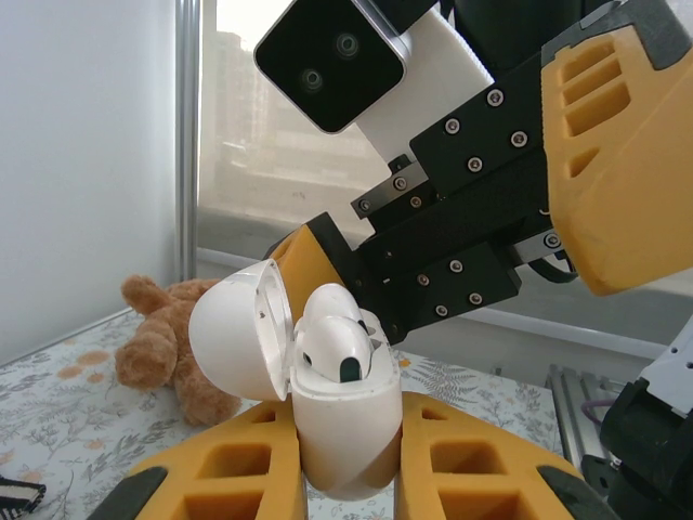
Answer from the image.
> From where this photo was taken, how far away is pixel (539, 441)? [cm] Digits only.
52.9
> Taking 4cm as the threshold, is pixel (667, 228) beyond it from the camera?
Yes.
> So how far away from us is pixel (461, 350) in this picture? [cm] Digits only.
80.9
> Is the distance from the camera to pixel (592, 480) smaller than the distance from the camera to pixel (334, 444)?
No.
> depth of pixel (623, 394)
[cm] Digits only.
38.0
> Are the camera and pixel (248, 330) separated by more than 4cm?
Yes.
